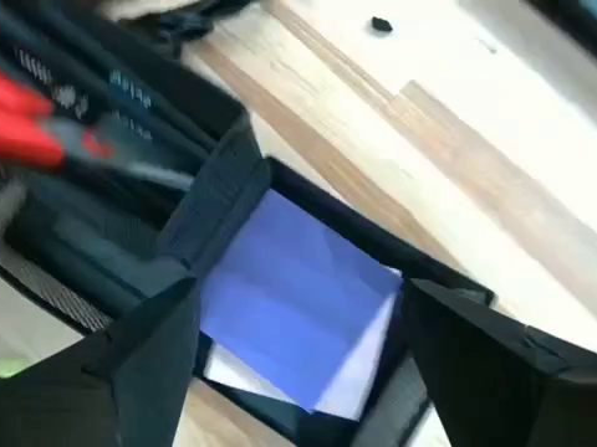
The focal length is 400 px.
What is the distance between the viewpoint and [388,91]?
21.3cm

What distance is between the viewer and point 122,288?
0.656 ft

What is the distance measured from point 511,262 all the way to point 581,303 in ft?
0.127

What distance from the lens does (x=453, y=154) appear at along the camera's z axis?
211 millimetres

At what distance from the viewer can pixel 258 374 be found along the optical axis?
7.52 inches

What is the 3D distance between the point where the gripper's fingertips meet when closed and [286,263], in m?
0.081

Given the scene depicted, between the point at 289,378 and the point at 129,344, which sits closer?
the point at 129,344

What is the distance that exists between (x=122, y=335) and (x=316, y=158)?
0.508 feet

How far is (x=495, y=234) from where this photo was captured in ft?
0.687

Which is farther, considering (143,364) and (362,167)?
(362,167)

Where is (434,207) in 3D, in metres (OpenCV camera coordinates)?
(0.068, -0.008, 0.209)

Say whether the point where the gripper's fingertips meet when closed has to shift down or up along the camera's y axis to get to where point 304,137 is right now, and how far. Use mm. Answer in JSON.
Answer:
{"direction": "up", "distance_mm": 63}

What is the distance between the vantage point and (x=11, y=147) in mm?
110

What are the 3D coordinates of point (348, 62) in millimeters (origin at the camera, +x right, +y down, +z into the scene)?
(26, -84, 214)

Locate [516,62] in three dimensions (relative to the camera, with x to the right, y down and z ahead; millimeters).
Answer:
(112, -83, 216)

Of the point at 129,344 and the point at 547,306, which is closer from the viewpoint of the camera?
the point at 129,344

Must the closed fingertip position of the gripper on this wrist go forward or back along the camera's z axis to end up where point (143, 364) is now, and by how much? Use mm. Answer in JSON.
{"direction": "back", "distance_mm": 44}

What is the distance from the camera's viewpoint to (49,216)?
7.85 inches

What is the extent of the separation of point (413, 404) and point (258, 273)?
3.89 inches

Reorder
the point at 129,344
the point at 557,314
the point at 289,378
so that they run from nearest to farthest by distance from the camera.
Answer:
the point at 129,344 → the point at 289,378 → the point at 557,314

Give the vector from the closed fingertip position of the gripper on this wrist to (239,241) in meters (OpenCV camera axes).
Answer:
(-0.030, -0.010, 0.082)

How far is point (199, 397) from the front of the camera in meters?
0.200

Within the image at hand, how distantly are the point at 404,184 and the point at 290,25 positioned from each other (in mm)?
104

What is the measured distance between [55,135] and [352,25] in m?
0.161

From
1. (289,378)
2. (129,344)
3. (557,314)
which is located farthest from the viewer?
(557,314)

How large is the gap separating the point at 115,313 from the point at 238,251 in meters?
0.073

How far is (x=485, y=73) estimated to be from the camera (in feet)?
0.705
